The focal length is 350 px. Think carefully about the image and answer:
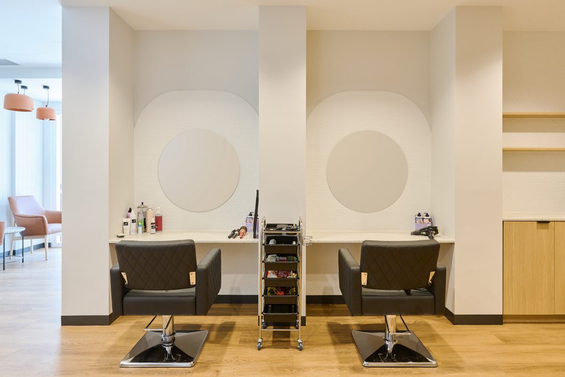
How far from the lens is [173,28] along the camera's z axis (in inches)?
133

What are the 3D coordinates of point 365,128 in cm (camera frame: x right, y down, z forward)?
(82, -59, 345)

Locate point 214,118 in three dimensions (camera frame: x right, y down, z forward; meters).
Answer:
(-0.66, -0.69, 3.44)

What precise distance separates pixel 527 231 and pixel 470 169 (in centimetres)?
72

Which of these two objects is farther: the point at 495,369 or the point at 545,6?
the point at 545,6

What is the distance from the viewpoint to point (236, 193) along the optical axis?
345 cm

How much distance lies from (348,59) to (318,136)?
0.81m

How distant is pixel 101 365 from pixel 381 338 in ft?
6.45

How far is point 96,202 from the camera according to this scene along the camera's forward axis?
2918 mm

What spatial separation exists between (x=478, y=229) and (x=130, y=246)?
2.72 metres

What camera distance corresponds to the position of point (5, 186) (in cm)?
568

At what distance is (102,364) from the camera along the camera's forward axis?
232 centimetres

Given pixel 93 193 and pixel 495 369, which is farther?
pixel 93 193

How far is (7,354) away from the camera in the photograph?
8.04ft

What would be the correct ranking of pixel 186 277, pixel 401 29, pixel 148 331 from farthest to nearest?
1. pixel 401 29
2. pixel 148 331
3. pixel 186 277

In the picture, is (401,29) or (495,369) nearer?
(495,369)

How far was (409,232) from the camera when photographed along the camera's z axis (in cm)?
340

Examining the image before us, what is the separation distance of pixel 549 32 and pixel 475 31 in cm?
103

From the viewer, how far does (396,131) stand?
3447 mm

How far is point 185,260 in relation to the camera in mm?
2191

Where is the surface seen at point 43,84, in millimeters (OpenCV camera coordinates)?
(-3691, -1600, 5391)

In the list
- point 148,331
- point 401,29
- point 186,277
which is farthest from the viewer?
point 401,29

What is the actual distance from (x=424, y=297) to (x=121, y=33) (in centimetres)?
330
